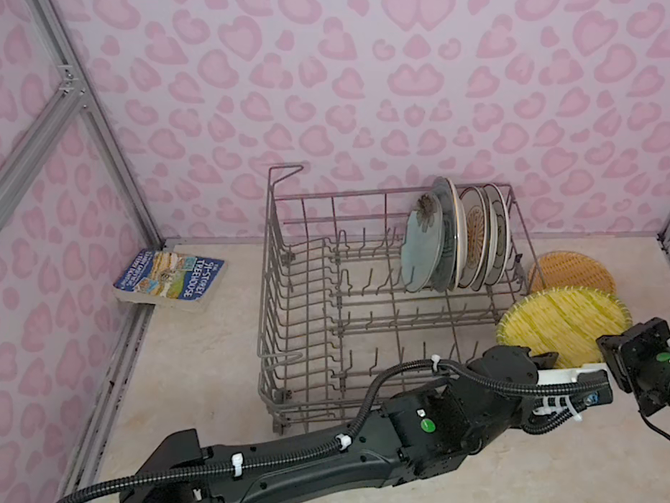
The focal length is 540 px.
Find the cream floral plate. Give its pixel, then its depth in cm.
(494, 198), 97.8 cm
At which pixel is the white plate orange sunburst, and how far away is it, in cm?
(478, 229), 96.6 cm
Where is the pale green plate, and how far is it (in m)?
(423, 235), 1.079 m
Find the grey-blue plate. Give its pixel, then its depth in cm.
(445, 187), 95.7 cm
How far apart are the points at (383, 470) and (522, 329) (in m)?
0.355
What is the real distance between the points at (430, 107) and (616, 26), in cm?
34.2
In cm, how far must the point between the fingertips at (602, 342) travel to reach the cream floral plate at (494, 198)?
37.1
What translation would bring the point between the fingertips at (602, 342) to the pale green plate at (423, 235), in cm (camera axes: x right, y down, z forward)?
-20.7, -17.4, 37.7
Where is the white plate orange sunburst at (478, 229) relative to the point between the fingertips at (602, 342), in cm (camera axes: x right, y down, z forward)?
-11.5, -17.4, 26.4
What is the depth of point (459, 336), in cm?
103.9
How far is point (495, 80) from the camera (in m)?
0.989
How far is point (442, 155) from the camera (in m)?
1.099
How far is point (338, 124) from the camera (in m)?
1.046
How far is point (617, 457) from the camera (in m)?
0.906
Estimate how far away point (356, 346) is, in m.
1.052
